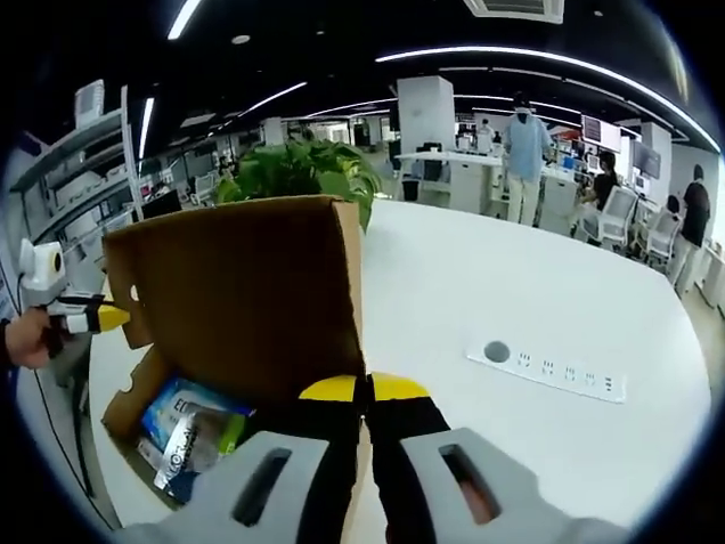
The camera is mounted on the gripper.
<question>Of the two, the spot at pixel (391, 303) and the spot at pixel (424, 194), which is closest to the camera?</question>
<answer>spot at pixel (391, 303)</answer>
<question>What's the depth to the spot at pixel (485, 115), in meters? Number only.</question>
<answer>4.18</answer>
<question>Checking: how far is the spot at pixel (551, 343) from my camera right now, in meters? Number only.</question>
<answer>0.28</answer>
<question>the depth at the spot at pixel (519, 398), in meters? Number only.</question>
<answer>0.23</answer>
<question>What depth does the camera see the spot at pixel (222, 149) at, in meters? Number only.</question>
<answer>4.71</answer>
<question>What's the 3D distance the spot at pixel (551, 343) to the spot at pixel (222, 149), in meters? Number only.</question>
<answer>6.63</answer>
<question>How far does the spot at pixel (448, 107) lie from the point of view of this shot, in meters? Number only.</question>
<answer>3.76</answer>
